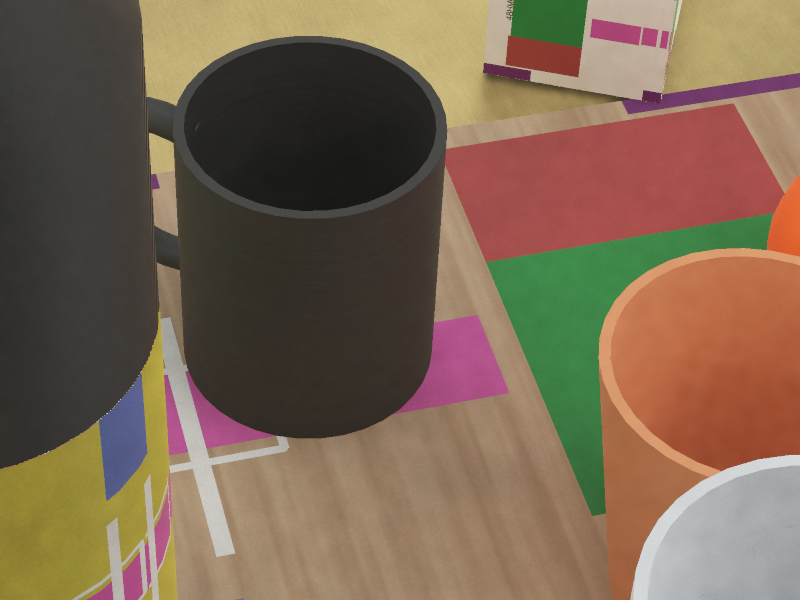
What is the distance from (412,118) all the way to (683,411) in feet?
0.372

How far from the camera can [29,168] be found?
0.383m

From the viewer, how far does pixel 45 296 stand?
1.335ft

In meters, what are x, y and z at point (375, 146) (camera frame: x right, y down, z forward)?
(-0.007, -0.045, 0.650)

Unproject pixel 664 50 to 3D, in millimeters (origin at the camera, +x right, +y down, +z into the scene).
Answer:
(88, -83, 734)

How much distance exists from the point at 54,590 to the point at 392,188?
22.3 cm

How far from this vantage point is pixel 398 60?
62.4 centimetres

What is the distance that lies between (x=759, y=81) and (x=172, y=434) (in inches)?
9.94

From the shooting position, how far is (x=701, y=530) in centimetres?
49.9

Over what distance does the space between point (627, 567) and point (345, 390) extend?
0.101 meters

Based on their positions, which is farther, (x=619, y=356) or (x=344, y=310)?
(x=344, y=310)

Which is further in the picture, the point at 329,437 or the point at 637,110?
the point at 637,110

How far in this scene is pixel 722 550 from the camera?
0.511 m

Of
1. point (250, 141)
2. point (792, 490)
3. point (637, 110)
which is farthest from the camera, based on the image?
point (637, 110)

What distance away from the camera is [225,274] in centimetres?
60.4

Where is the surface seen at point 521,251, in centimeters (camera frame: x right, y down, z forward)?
(3.9, -1.5, 70.0)

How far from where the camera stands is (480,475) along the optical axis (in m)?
0.636

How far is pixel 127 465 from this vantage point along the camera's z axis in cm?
46.2

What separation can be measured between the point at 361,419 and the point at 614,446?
113 mm

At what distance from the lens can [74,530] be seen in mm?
458

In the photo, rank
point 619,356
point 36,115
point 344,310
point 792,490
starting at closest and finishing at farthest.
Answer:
point 36,115
point 792,490
point 619,356
point 344,310
